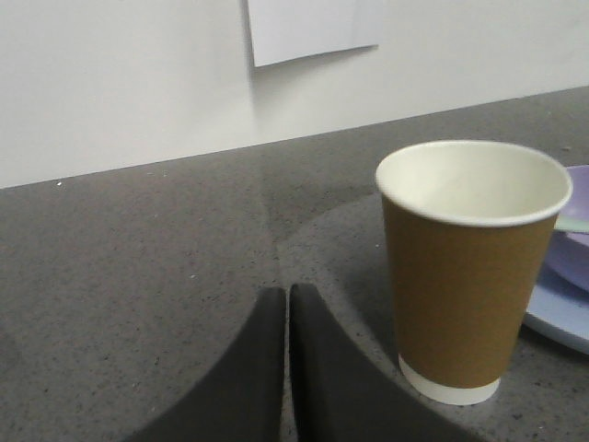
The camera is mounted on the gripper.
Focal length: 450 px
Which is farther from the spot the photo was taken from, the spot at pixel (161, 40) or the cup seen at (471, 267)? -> the spot at pixel (161, 40)
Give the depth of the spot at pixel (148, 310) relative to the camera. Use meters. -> 0.343 meters
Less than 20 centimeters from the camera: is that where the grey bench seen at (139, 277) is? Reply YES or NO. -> NO
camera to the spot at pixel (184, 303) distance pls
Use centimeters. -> 34.8 centimeters
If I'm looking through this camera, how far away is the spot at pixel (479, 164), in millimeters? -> 256 millimeters
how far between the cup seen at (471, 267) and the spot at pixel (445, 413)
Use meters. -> 0.101 meters
